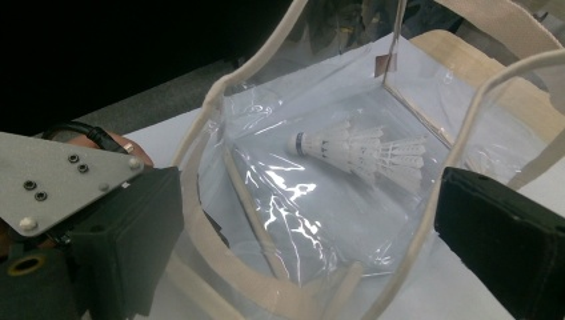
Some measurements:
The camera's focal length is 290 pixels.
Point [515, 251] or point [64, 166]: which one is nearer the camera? point [515, 251]
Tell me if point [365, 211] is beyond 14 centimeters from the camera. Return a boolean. true
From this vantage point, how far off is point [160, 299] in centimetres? 26.7 centimeters
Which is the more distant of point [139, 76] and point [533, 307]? point [139, 76]
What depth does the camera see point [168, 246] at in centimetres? 8.2 centimeters
